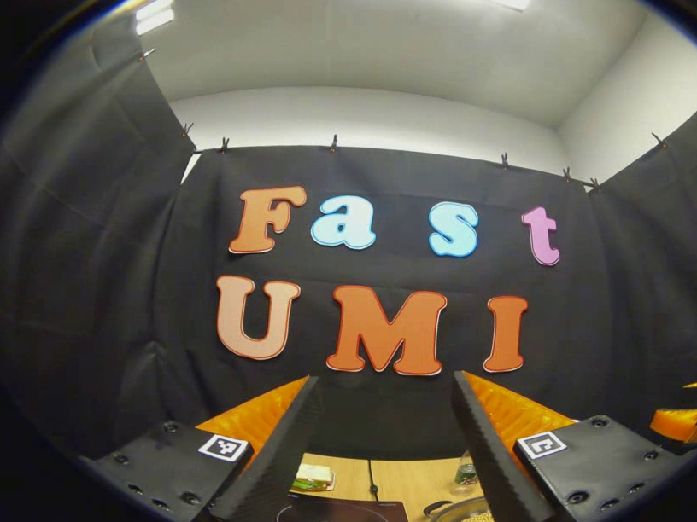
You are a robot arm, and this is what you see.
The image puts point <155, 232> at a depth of 89.8 centimeters.
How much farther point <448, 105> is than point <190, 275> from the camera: 130.5 centimeters.
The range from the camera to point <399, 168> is 107.8 centimeters.
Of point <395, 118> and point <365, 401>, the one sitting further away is point <395, 118>.
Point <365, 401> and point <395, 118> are 252.7 centimeters apart.
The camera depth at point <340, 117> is 224.4 centimeters.
